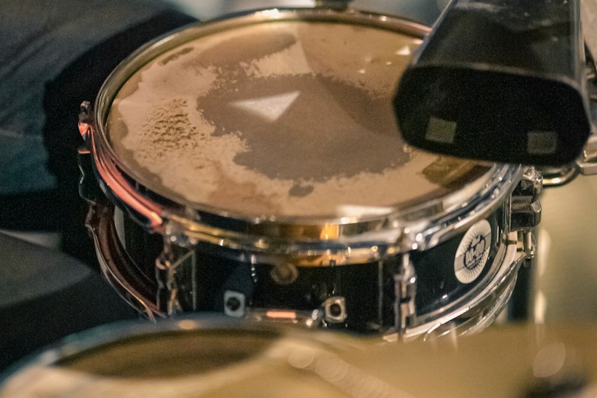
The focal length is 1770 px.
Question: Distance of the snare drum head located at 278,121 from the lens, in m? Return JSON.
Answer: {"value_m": 1.37}

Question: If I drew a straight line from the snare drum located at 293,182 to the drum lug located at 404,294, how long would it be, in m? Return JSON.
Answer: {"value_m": 0.12}

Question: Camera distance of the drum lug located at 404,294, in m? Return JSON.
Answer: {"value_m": 1.29}

